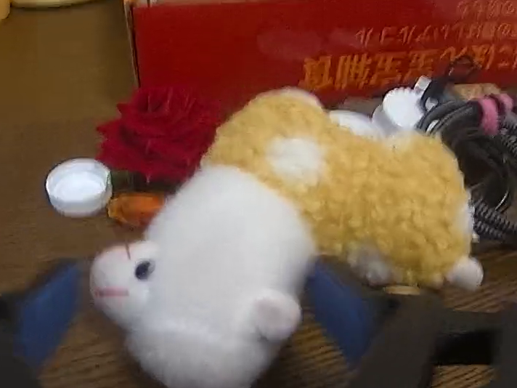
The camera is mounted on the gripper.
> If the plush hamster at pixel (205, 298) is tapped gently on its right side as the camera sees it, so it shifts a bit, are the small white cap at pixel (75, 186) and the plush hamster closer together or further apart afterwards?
closer together
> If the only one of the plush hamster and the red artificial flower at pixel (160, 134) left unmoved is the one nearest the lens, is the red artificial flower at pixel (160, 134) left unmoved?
no
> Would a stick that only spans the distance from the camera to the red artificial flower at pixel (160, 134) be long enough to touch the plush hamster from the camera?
yes
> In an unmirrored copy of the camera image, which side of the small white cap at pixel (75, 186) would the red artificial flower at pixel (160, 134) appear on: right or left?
right
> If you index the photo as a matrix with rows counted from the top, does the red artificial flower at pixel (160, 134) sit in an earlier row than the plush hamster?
yes
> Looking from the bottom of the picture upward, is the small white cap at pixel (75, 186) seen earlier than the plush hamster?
no
